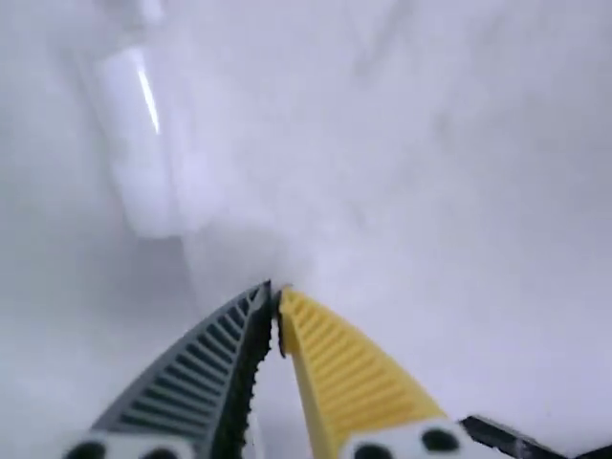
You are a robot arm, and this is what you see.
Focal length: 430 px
So how far away from us is point (x=293, y=76) in this picture? Report lengths in m. No need to be exact.
0.11

Can you tell how far point (x=395, y=166) is from the camera? Report lengths in m. No need to be exact.
0.12

How far apart, point to point, are point (x=102, y=375) and point (x=169, y=51)? Report lengths in m. No need to be exact.
0.11

Tell me if point (x=324, y=100) is farther away than point (x=337, y=407).
yes

What's the range from the camera to point (x=169, y=51)? Report lengths in m. No need to be exact.
0.10

